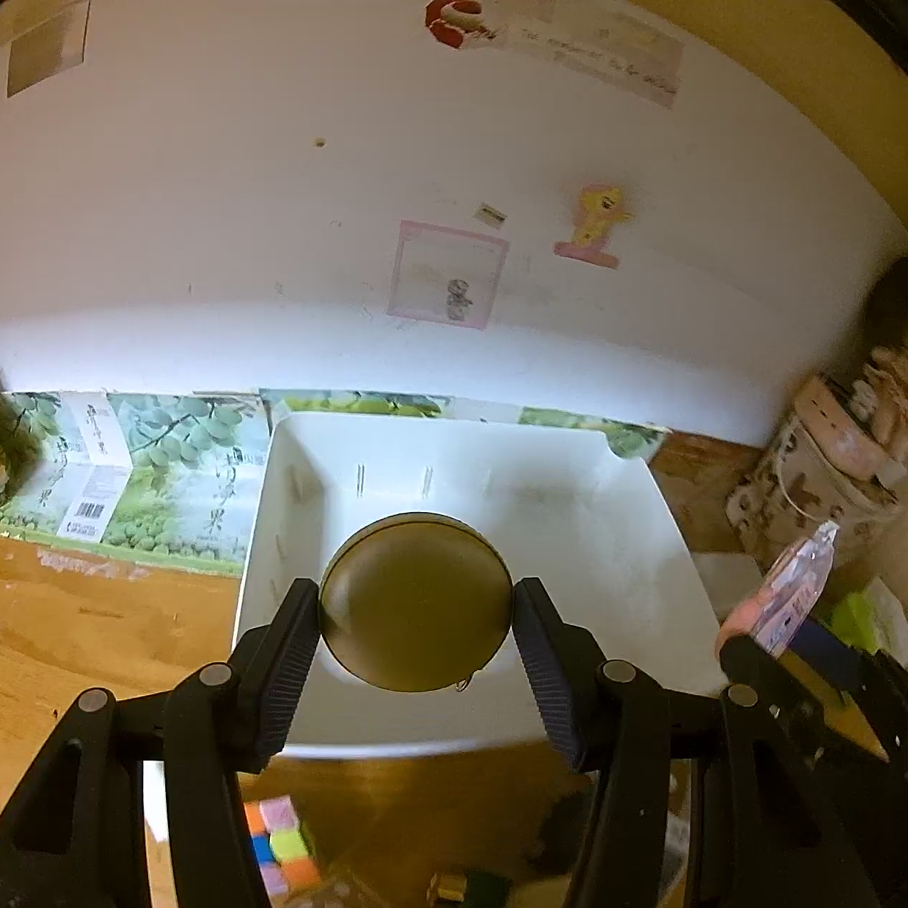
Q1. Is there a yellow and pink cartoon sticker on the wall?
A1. Yes, a yellow and pink cartoon sticker is on the white wall.

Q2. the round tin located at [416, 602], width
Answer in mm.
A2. 48

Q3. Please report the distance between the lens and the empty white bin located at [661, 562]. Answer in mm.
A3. 310

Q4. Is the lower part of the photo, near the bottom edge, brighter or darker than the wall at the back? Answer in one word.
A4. Darker

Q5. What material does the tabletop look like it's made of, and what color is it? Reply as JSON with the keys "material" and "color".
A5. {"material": "wood", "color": "orange-brown"}

